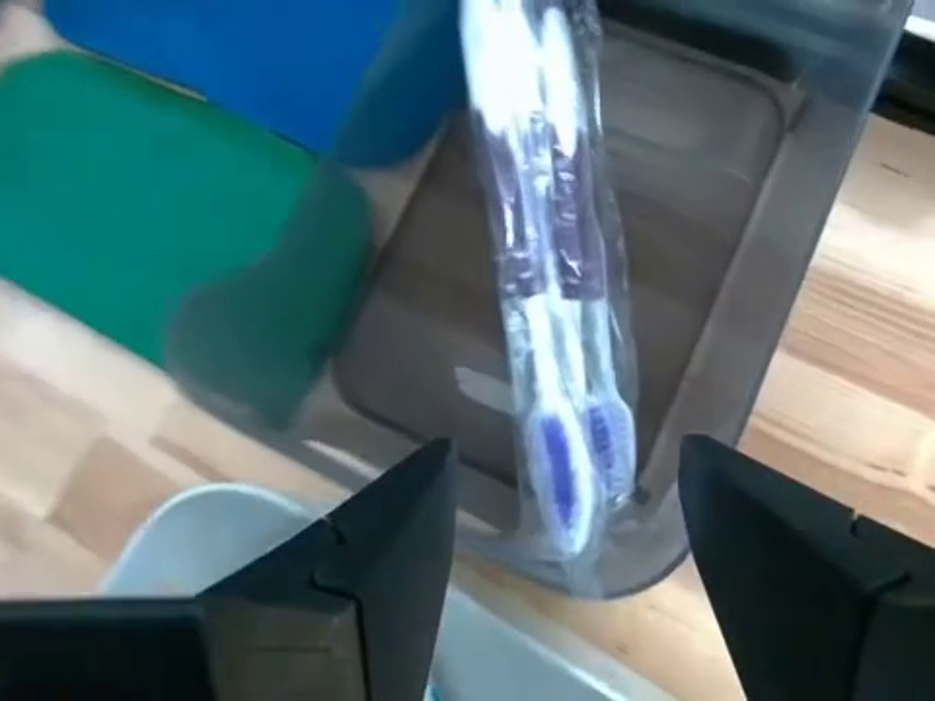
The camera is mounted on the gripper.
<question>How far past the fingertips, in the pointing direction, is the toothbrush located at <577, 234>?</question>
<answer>3.5 inches more.</answer>
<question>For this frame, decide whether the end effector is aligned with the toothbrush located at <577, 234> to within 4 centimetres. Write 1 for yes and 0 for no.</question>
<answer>1</answer>
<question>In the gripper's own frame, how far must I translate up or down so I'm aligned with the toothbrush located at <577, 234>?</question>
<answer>The gripper should go 0.9 inches up.</answer>
